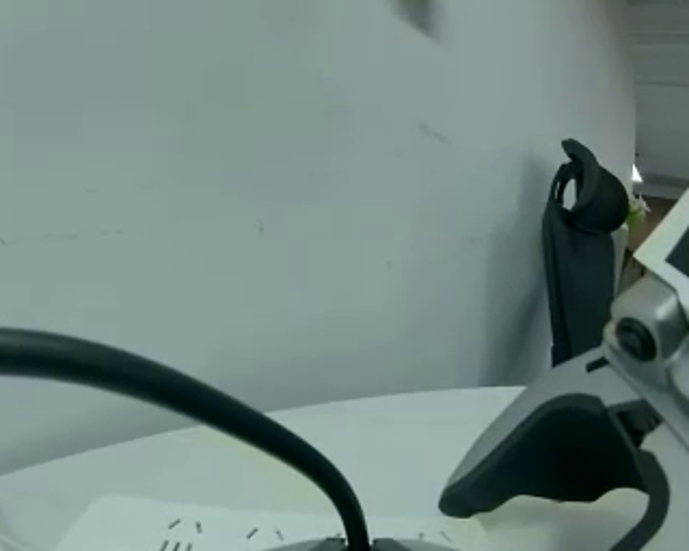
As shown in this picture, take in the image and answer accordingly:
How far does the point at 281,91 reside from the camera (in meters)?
0.340

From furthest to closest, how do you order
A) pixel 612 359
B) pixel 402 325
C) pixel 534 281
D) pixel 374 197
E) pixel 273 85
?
1. pixel 534 281
2. pixel 402 325
3. pixel 374 197
4. pixel 273 85
5. pixel 612 359

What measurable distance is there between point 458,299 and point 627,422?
467 millimetres

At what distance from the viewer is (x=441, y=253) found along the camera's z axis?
20.32 inches

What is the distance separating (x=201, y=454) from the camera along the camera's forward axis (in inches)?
9.43

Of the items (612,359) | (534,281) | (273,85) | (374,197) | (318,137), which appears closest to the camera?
(612,359)

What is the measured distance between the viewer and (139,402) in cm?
27.1

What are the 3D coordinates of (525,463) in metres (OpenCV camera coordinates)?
(0.090, 0.086, 0.126)

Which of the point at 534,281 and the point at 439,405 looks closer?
the point at 439,405

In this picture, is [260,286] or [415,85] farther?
[415,85]

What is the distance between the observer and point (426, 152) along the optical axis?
472 millimetres

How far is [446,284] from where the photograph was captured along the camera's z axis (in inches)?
20.89

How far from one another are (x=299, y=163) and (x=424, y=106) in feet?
0.733

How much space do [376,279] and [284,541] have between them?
0.349 m

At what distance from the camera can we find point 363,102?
0.401 meters

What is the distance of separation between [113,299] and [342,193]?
265 millimetres

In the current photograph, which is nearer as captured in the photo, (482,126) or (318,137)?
(318,137)

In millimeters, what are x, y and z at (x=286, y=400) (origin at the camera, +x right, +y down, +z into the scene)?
(-72, 148, 368)

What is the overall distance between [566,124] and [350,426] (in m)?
0.954

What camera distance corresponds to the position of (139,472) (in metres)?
0.213

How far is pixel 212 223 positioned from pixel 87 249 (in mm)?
114

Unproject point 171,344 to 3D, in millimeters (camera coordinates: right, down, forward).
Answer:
(-168, 59, 292)

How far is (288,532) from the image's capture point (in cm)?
12.5
